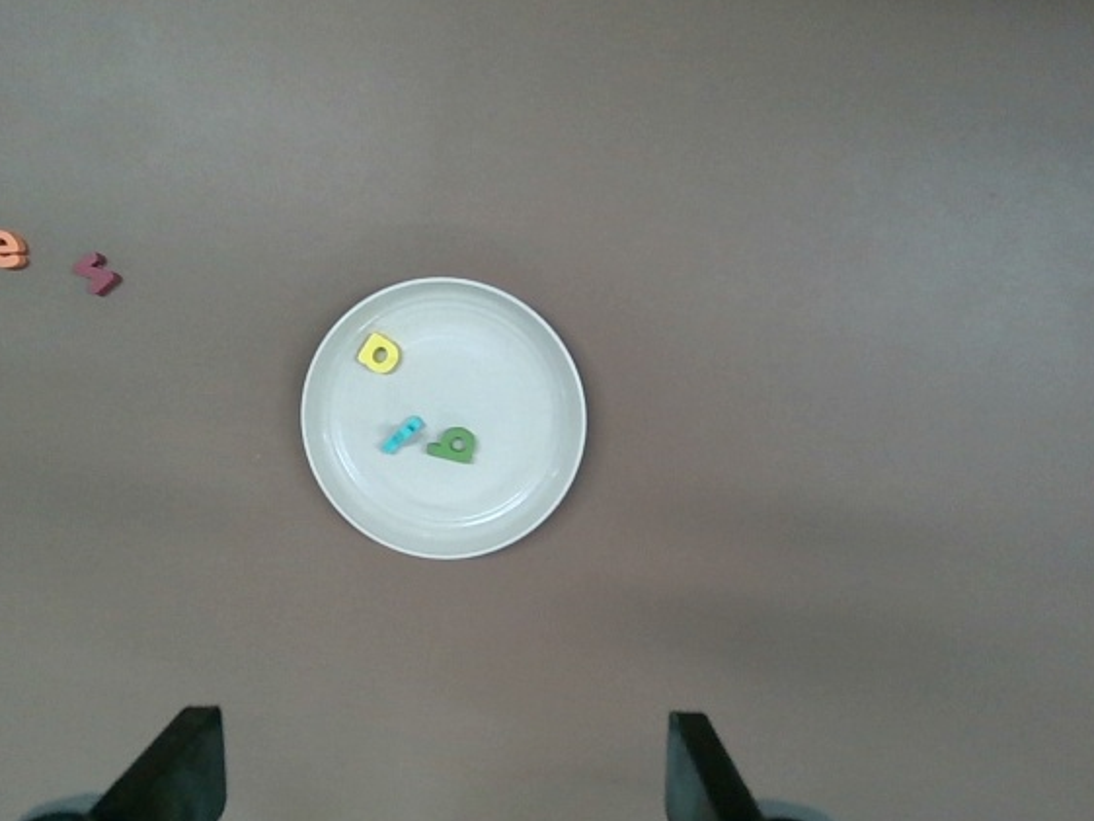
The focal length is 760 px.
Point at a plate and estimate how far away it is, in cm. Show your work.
Location: (482, 367)
Endpoints: (343, 317), (543, 517)
Size in the image = √((543 − 343)² + (517 − 317)²) = 283 px
Actual size ≈ 19.8 cm
Distance from the camera = focal length × actual size ÷ size in the image = 760 × 19.8 ÷ 283 = 53.2 cm
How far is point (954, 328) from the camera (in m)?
0.522
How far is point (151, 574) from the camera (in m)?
0.588
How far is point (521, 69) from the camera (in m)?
0.497
